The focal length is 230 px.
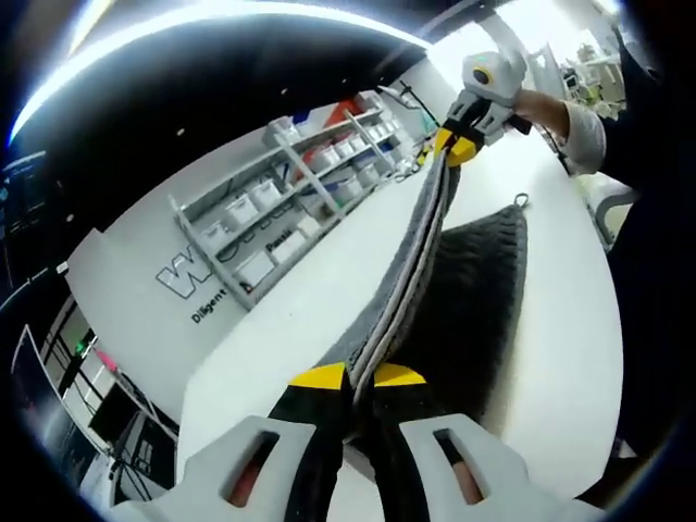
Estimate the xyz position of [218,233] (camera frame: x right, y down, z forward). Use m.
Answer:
(-1.359, -0.278, 2.052)

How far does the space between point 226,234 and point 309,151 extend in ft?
6.632

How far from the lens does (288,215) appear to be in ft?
10.080

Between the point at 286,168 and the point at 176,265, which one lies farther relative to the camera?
the point at 286,168

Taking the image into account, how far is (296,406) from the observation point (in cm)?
6.9

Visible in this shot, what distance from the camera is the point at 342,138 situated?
12.255 feet

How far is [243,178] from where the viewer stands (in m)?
2.454

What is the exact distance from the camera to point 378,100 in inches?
167.41

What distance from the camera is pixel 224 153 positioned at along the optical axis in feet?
8.654

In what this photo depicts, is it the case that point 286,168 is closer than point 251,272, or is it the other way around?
point 251,272

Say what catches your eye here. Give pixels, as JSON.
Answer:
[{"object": "grey towel", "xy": [468, 283]}, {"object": "white desk", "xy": [566, 326]}]

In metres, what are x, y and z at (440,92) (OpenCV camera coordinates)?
(2.037, -3.850, 3.986)

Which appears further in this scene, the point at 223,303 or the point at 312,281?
the point at 223,303

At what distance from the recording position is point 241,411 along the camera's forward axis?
11.51 inches

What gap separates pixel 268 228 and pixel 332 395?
3026 mm

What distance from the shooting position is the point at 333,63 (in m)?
2.708

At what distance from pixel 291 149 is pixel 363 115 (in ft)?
6.329

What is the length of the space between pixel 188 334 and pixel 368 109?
5.141 m
